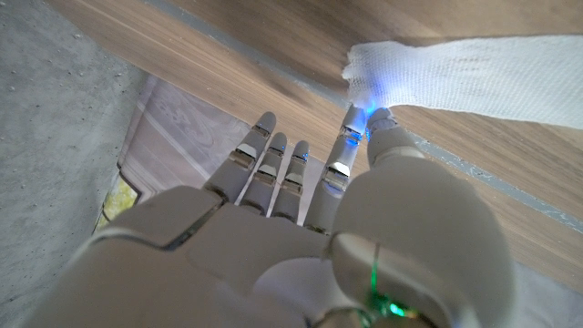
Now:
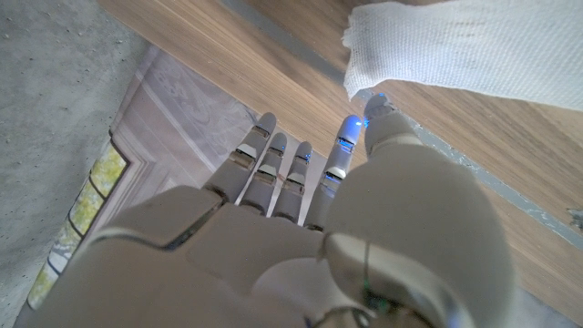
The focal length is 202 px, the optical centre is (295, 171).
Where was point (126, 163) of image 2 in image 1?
[137, 194]
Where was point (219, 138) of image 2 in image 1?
[224, 159]
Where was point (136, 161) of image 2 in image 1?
[146, 191]
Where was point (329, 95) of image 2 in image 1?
[331, 115]
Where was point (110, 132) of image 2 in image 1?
[118, 165]
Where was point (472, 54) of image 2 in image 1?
[478, 84]
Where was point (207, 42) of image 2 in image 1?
[205, 73]
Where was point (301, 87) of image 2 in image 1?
[302, 109]
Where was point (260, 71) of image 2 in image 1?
[260, 96]
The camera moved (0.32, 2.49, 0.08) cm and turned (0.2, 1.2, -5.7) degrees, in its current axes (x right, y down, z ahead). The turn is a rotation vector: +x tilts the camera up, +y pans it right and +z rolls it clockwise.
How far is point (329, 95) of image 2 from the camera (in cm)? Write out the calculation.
Match in image 1: (331, 115)
Lens distortion: small, but non-square pixels can throw off triangulation
Depth by eye ≈ 21.3 cm
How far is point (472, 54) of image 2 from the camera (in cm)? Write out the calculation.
Match in image 1: (478, 84)
Lens distortion: small, but non-square pixels can throw off triangulation
Depth by eye ≈ 10.6 cm
